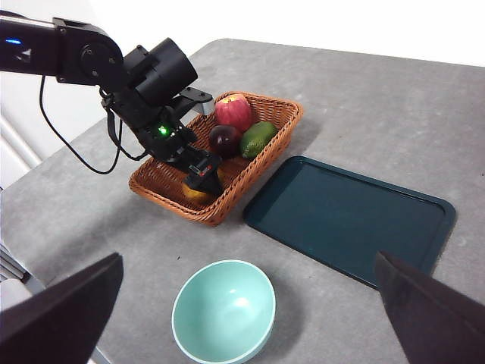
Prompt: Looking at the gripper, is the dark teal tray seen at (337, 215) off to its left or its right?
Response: Right.

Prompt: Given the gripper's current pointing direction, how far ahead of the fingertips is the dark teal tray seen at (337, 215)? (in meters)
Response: 0.339 meters.

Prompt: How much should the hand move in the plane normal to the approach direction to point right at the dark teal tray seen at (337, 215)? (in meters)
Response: Right: 0.129 meters / down: 0.154 meters.

